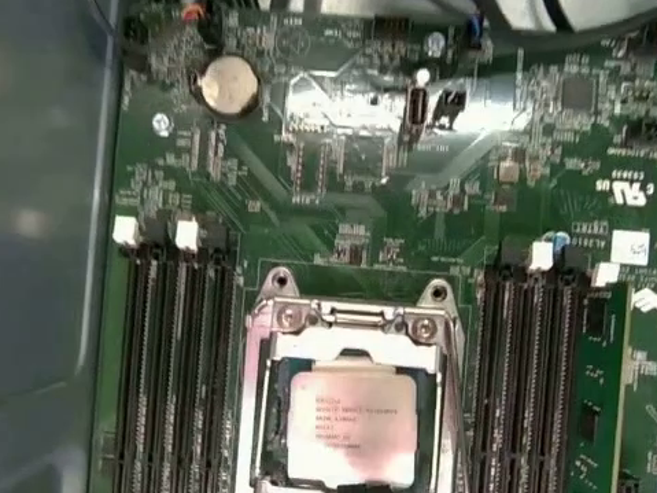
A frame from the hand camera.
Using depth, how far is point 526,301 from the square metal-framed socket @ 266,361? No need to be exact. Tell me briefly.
About 4in.
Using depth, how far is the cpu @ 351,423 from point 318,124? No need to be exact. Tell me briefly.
About 4in.
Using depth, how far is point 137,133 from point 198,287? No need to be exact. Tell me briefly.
About 2in.
